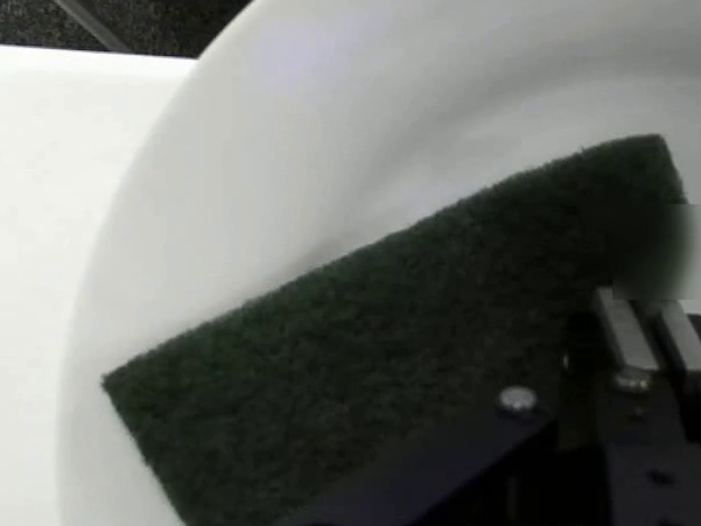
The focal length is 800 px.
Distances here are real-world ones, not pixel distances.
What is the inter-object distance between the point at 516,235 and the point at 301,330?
0.161 ft

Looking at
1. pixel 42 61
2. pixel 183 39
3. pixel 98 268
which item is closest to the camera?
pixel 98 268

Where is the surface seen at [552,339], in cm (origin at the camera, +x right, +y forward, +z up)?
(4.4, 16.9, -1.7)

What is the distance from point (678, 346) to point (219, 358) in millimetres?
88

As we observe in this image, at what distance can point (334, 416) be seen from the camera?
6.63 inches

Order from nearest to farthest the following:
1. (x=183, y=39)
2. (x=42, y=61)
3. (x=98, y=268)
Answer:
(x=98, y=268) < (x=42, y=61) < (x=183, y=39)

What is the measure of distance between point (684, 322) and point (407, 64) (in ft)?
0.241

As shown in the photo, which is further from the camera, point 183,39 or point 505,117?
point 183,39

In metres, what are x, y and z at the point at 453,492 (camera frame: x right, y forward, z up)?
(0.013, 0.100, -0.029)

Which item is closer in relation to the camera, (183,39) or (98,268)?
(98,268)

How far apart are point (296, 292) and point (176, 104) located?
42mm

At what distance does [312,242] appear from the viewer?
0.540 ft

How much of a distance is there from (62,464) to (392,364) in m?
0.066

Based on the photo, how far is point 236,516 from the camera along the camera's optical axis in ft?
0.550

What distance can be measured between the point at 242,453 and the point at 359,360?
30 millimetres

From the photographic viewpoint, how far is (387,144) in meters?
0.162

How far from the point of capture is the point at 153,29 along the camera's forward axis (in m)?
1.061

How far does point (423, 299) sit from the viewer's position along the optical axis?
16.8 centimetres

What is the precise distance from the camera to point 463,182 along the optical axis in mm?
169

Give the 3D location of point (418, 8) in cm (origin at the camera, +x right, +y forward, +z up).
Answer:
(1.3, 15.3, 4.9)

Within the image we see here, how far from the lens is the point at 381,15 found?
0.500 ft

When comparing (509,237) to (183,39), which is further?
(183,39)

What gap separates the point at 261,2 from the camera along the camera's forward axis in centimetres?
14.8
